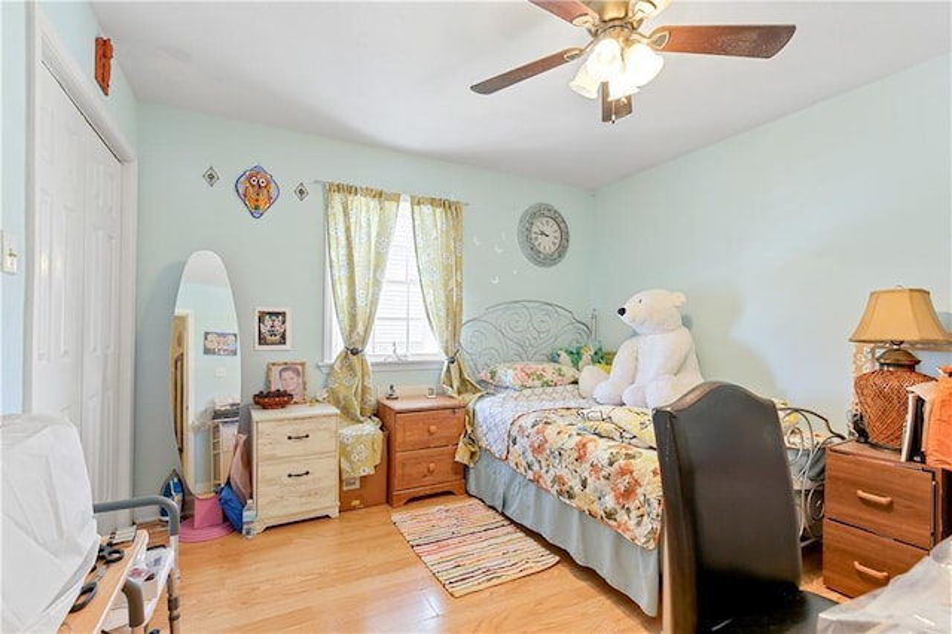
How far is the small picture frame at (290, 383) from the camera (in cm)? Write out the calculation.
Opposite edges: (293, 361), (293, 402)
Actual span: about 28.0 cm
Apparent span = 402 - 361 = 41 px
Focal length: about 450 px
Distance = focal length * actual span / apparent span = 450 * 28.0 / 41 = 307.3 cm
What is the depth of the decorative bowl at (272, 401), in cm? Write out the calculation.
Opposite edges: (253, 402), (293, 401)
Actual span: about 25.2 cm
Apparent span = sqrt((293 - 253)^2 + (402 - 401)^2) = 40 px
Distance = focal length * actual span / apparent span = 450 * 25.2 / 40 = 283.5 cm
